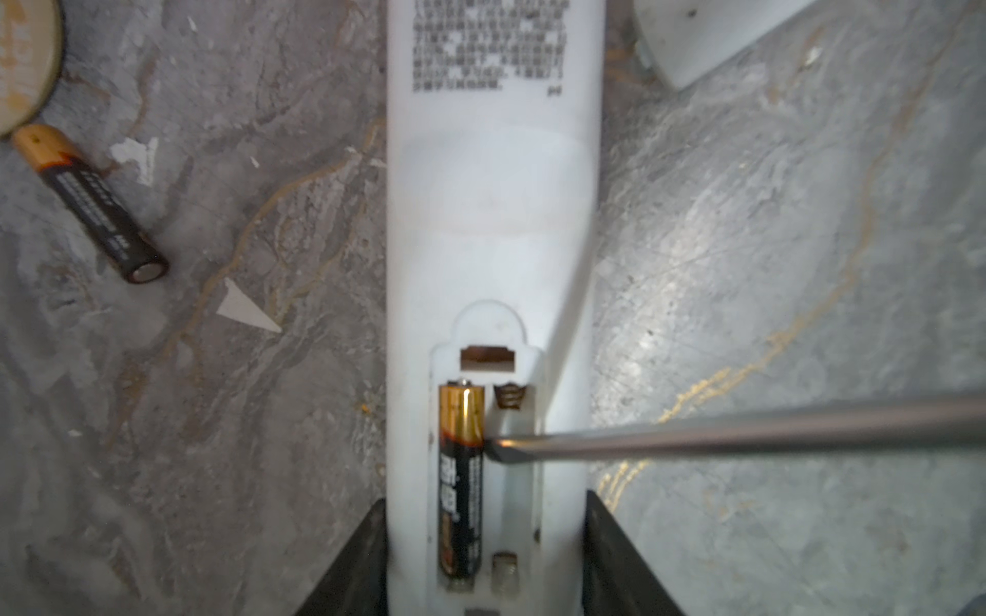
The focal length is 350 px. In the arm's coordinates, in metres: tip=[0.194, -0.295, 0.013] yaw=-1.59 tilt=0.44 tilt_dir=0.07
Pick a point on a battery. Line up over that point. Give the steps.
Battery: at (460, 396)
Where the gripper would land: (479, 518)
Offset right in the image ~ -0.004 m
Offset up in the image ~ 0.035 m
Image right, in the arm's axes = (cos(yaw), sin(yaw)) = (cos(-1.59), sin(-1.59)) = (-0.019, -1.000)
Image up, in the arm's axes = (-sin(yaw), cos(yaw)) = (1.000, -0.019)
Move = offset right * image right + offset up * image up = -0.004 * (-0.019, -1.000) + 0.035 * (1.000, -0.019) = (0.035, 0.003) m
Target = tip + move = (0.194, -0.295) + (0.035, 0.003) = (0.229, -0.292) m
Distance to move = sqrt(0.035**2 + 0.003**2) = 0.035 m
Lined up already (within 0.02 m)? 0.035 >= 0.02, so no
